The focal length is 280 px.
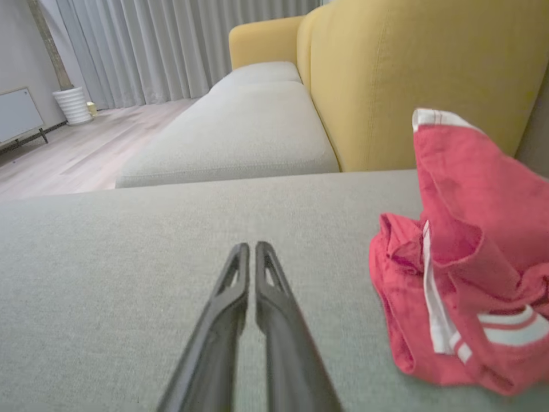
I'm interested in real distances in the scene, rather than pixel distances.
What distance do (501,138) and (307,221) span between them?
45.1cm

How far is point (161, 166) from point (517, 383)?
2.249ft

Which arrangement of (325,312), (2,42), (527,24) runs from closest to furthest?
(325,312), (527,24), (2,42)

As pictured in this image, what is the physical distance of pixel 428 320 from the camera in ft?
0.684

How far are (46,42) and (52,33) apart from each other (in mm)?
412

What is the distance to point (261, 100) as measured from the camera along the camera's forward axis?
108.6 cm

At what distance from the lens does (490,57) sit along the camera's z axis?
18.95 inches

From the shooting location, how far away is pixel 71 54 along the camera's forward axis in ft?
10.978

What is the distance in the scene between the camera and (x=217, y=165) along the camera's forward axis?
2.140 feet

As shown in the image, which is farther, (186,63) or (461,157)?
(186,63)

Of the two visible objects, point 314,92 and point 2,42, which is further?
point 2,42

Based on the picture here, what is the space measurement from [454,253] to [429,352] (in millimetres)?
75

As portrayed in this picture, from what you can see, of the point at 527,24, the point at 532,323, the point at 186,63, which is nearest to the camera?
the point at 532,323

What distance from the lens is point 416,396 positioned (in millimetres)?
176

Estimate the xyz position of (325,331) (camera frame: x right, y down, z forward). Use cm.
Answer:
(4.0, 9.7, 21.6)

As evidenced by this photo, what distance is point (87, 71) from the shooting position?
3.525 meters

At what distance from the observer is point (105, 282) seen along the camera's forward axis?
0.273 metres

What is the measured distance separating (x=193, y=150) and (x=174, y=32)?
11.149 ft

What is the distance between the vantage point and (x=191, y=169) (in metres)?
0.653

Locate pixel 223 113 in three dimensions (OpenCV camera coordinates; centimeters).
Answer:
(-17.2, -30.6, 95.2)

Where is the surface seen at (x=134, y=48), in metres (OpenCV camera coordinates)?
(-1.717, -1.924, 3.421)

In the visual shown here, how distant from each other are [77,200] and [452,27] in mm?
677

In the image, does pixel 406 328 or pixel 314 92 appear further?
pixel 314 92
